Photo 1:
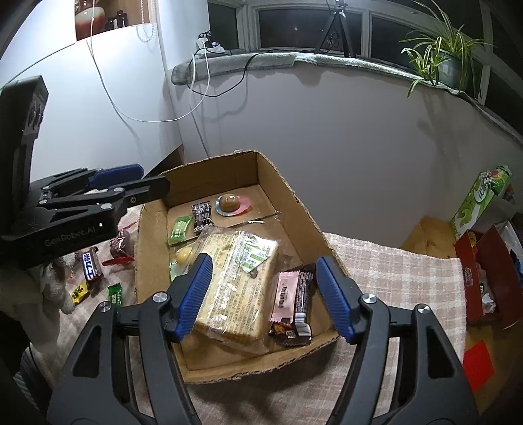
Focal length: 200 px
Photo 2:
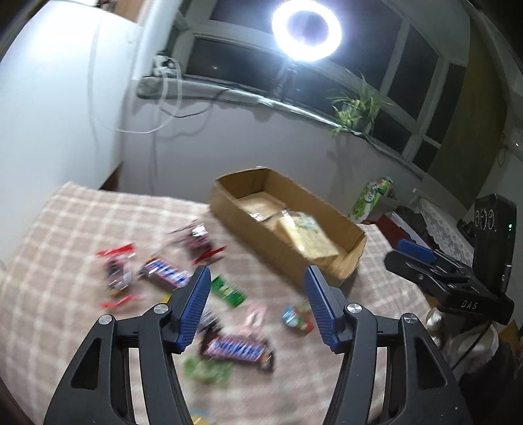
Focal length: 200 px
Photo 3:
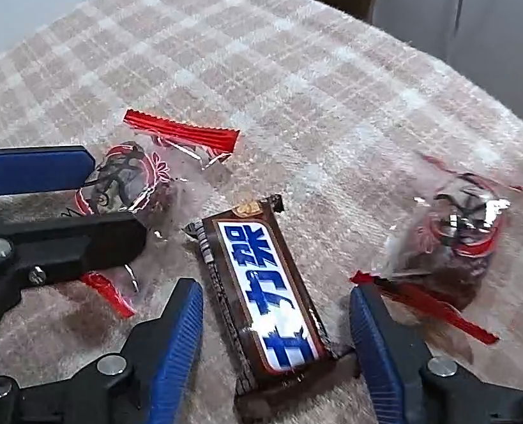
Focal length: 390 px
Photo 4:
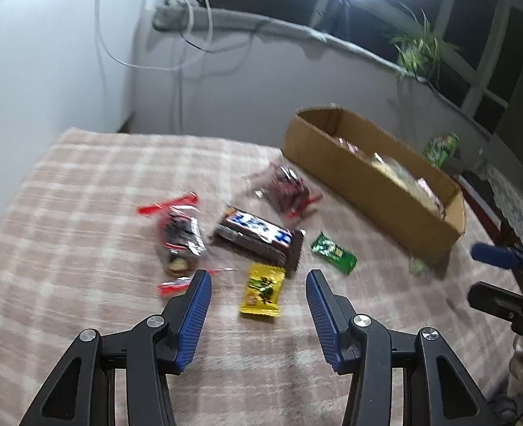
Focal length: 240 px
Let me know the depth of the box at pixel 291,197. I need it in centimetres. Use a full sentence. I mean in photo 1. Measured from the camera, the box at pixel 291,197 is 21.6 cm away.
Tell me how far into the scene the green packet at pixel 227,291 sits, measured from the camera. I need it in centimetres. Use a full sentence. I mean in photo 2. From the lens, the green packet at pixel 227,291 is about 23.7 cm away.
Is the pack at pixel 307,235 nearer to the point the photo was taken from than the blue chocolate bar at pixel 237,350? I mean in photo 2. No.
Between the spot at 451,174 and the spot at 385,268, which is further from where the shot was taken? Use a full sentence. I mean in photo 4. Between the spot at 385,268 and the spot at 451,174, the object deeper in the scene is the spot at 451,174.
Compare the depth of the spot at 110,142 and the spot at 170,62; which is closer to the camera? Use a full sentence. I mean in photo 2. Of the spot at 170,62 and the spot at 110,142, the one nearer the lens is the spot at 110,142.
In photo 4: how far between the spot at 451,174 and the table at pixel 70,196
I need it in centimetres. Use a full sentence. Between the spot at 451,174 and the table at pixel 70,196, the distance is 115.9 cm.
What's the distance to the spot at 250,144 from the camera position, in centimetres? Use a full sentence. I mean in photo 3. The spot at 250,144 lies at roughly 17.5 cm from the camera.
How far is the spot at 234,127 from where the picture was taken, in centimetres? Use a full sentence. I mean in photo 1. As far as I can tell, the spot at 234,127 is 61.2 cm from the camera.
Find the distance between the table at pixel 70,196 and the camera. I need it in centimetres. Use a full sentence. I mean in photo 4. The table at pixel 70,196 lies at roughly 18.2 cm from the camera.
